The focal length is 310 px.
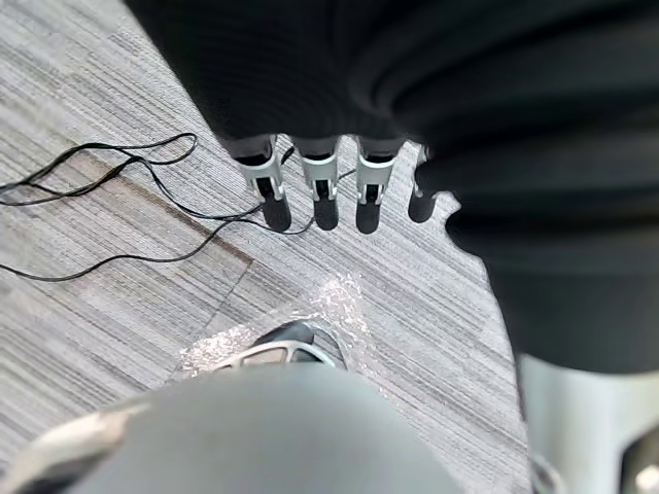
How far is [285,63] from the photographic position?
7.3cm

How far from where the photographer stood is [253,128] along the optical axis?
0.307 feet

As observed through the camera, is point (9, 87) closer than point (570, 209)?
No

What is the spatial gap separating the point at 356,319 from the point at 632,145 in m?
0.555

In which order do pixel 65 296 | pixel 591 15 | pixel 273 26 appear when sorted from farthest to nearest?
1. pixel 65 296
2. pixel 273 26
3. pixel 591 15

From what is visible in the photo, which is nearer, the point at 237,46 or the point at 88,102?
the point at 237,46

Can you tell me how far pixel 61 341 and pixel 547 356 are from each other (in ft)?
2.368

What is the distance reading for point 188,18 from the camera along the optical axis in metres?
0.070

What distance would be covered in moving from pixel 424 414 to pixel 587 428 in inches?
23.20

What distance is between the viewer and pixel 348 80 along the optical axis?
68 millimetres

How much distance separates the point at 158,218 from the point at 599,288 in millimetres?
648

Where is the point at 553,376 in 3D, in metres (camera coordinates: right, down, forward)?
(0.049, 0.027, 0.072)

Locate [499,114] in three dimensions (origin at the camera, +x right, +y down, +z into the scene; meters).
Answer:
(0.032, -0.028, 0.061)

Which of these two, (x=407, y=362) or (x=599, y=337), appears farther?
(x=407, y=362)

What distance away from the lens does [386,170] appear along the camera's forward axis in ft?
0.480

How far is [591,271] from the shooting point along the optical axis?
6.1 centimetres

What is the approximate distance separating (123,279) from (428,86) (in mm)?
651

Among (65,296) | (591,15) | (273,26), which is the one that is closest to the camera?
(591,15)

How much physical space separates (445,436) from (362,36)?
0.679m

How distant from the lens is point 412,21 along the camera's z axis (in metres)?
0.052

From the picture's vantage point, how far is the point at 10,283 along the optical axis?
0.547 meters

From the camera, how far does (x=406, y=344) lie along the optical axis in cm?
59.3

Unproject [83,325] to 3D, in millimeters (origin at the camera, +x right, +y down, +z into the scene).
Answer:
(-449, 122, 551)
